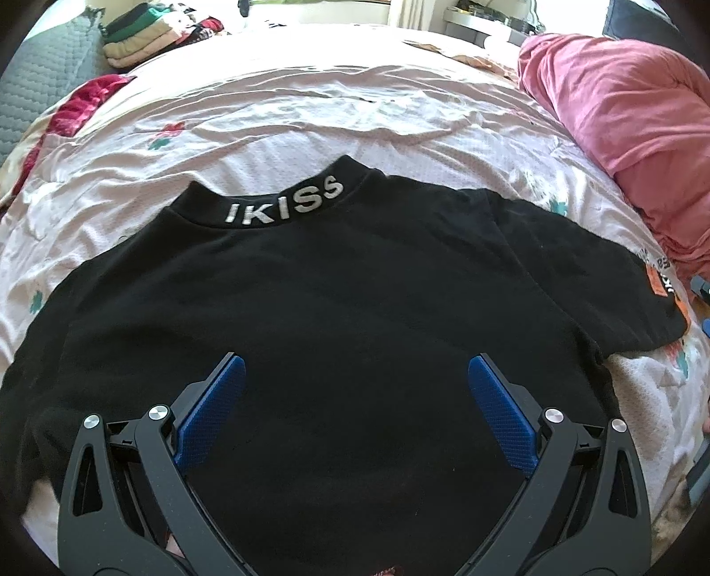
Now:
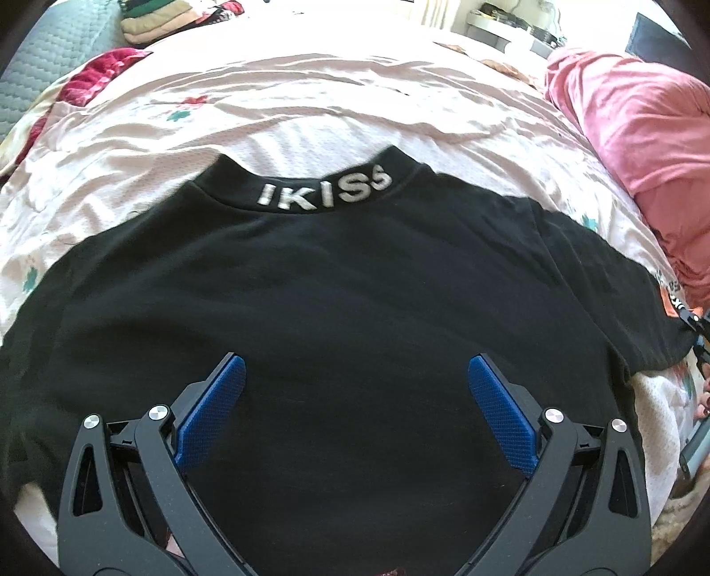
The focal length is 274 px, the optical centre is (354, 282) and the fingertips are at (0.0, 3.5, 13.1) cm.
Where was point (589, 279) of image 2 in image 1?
[553, 263]
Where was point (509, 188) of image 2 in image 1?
[468, 182]
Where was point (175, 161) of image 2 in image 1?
[156, 188]
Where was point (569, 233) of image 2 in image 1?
[530, 220]
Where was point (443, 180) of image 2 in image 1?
[395, 182]
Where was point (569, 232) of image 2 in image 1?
[531, 219]
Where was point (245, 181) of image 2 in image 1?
[214, 203]
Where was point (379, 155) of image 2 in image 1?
[332, 166]
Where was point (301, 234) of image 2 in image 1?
[265, 245]
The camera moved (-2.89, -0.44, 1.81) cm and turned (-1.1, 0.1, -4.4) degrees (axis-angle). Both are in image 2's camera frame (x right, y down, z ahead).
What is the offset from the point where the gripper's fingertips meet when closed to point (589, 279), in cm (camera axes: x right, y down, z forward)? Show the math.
Match in image 1: (553, 263)
Lens distortion: too large to triangulate
Estimated depth ≈ 16.3 cm
Right of the camera ≈ 19.4 cm
Down from the camera ≈ -0.2 cm
From the fingertips = (right, down, depth) − fingertips = (19.4, -0.2, 16.3) − (0.0, 3.5, 13.1) = (19.4, -3.7, 3.2) cm
Would the fingertips close on that exact spot? no
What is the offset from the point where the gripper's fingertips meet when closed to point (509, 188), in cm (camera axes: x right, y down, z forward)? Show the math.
Match in image 1: (468, 182)
Lens distortion: too large to triangulate
Estimated depth ≈ 21.9 cm
Right of the camera ≈ 14.7 cm
Down from the camera ≈ -9.0 cm
From the fingertips = (right, down, depth) − fingertips = (14.7, -9.0, 21.9) − (0.0, 3.5, 13.1) = (14.7, -12.5, 8.8) cm
Would the fingertips close on that exact spot? no
